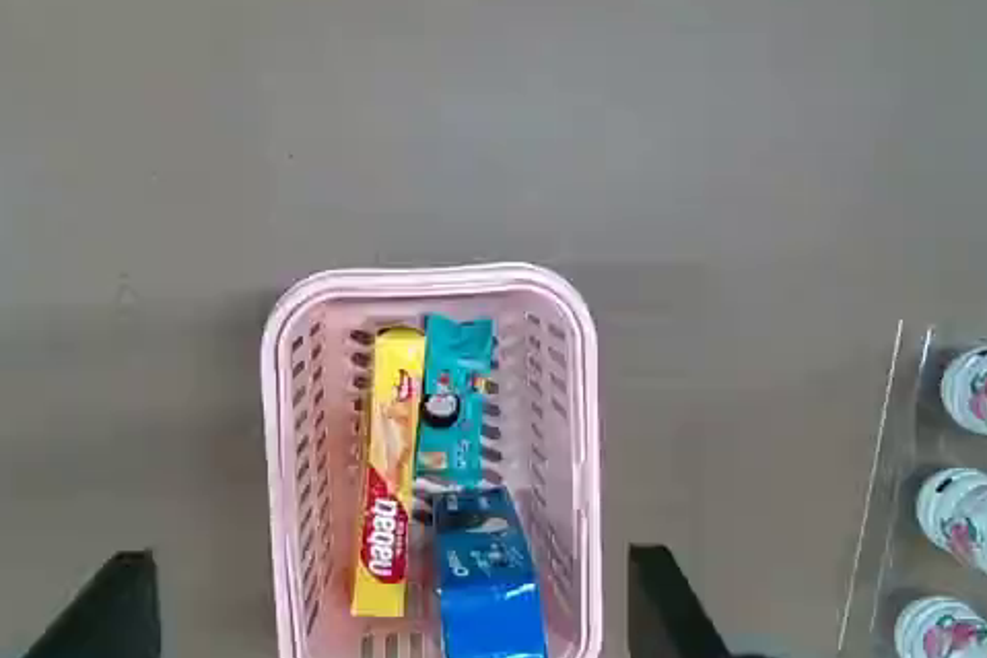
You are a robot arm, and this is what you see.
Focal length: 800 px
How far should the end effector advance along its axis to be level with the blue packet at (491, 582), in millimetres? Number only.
295
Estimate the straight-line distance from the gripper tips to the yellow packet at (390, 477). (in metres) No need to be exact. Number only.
0.39
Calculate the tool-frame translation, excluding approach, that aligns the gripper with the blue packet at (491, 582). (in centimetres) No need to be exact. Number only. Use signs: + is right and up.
(+4, -16)
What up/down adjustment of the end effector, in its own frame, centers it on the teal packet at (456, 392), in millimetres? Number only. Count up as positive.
-84
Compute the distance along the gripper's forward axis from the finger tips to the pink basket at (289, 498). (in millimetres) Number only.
318
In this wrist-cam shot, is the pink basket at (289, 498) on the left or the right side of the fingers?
left
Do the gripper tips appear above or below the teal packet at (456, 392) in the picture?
below
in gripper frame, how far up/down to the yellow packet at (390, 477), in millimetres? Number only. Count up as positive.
-124
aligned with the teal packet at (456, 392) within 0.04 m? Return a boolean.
false
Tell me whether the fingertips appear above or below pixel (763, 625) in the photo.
above
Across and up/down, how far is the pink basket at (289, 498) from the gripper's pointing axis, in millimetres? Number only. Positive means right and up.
(-87, -120)
